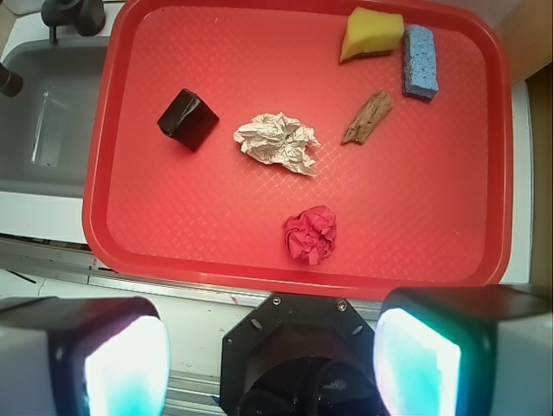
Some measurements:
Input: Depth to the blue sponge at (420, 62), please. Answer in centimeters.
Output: 27.2 centimeters.
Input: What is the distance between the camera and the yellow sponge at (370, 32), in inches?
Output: 10.5 inches.
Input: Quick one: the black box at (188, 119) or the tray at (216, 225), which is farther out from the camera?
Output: The tray.
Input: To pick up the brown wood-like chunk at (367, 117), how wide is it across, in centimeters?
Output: 2.2 centimeters.
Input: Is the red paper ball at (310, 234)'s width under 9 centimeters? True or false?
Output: True.
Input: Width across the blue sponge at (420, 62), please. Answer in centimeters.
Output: 3.1 centimeters.
